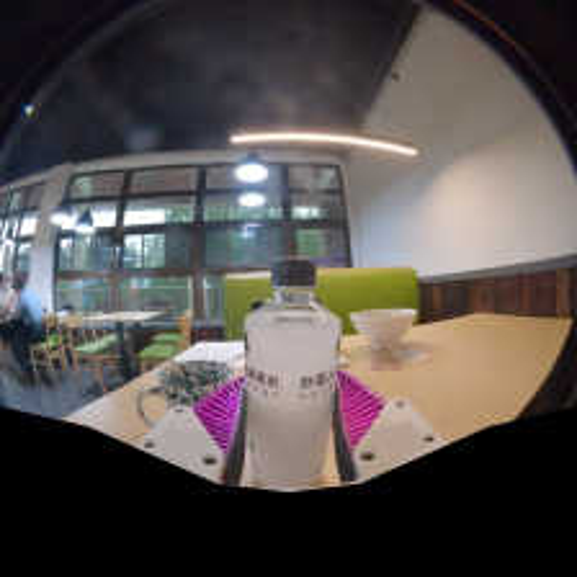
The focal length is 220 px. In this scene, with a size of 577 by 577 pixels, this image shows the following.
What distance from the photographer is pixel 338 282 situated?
1353mm

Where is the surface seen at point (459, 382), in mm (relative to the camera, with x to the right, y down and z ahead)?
(292, 164, 273)

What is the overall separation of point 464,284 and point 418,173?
34.53 inches

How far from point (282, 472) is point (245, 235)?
285.3 cm

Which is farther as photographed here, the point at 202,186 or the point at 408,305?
the point at 202,186

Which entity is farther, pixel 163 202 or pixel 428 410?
pixel 163 202

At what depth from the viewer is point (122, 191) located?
2.365 m

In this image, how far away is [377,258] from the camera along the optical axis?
2.132 m

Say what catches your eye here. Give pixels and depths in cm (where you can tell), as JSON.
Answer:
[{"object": "light wooden table", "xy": [477, 369]}, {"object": "seated person", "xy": [19, 315]}, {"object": "clear plastic water bottle", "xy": [292, 382]}, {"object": "white bowl", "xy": [385, 328], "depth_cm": 53.5}]

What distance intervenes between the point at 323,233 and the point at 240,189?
126.7 centimetres

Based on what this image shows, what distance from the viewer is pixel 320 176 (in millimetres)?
2939

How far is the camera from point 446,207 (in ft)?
3.507

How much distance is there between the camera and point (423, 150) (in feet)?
3.770

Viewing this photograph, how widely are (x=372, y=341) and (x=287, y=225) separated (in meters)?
2.503

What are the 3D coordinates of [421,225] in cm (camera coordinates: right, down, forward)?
(94.1, -44.4, 137.2)

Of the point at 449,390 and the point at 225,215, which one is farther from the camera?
the point at 225,215

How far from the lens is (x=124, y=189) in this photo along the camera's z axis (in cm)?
238.1

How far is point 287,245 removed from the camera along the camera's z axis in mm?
2868
